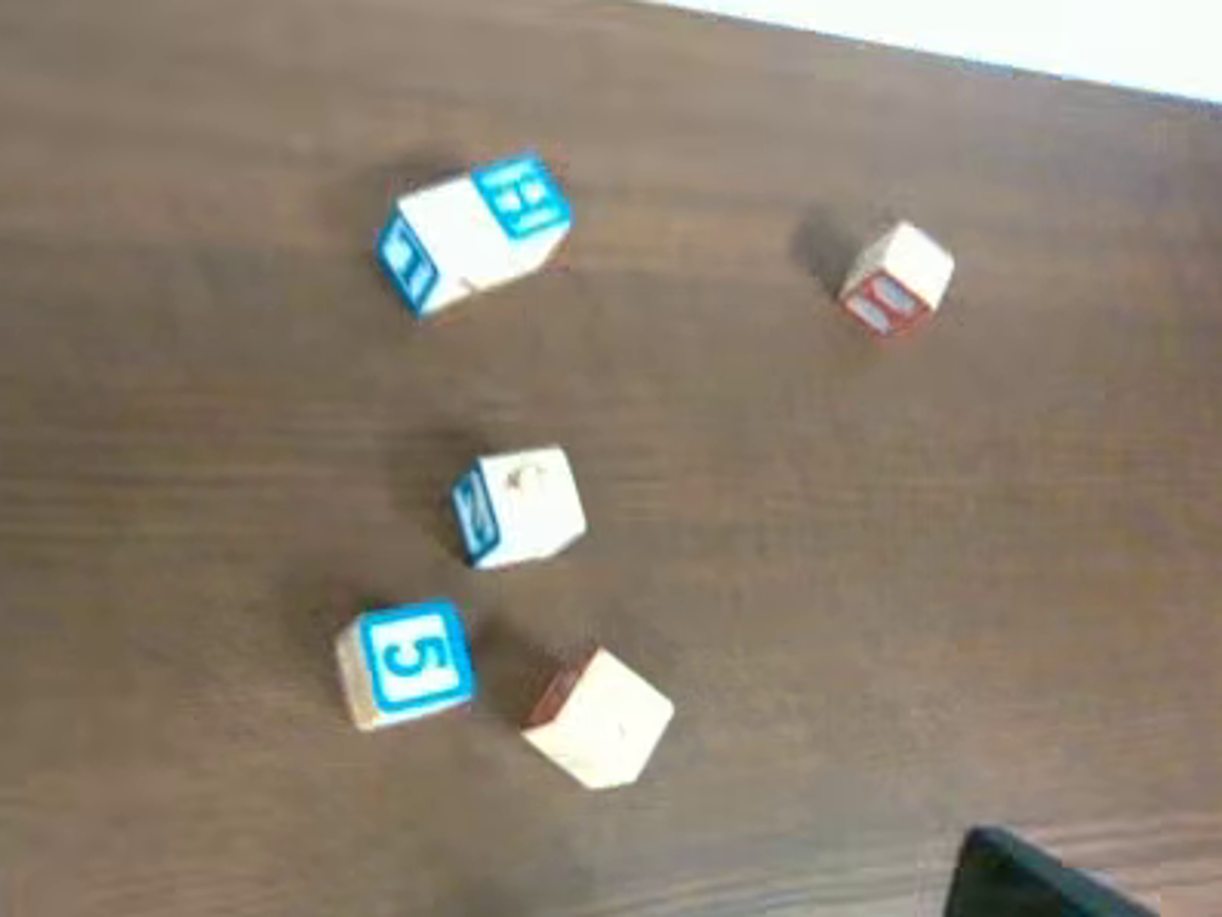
(1) What width must the gripper clear to close on the pale box seen at x=515, y=493? In cm, please. Format: JSON
Solution: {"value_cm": 4.0}
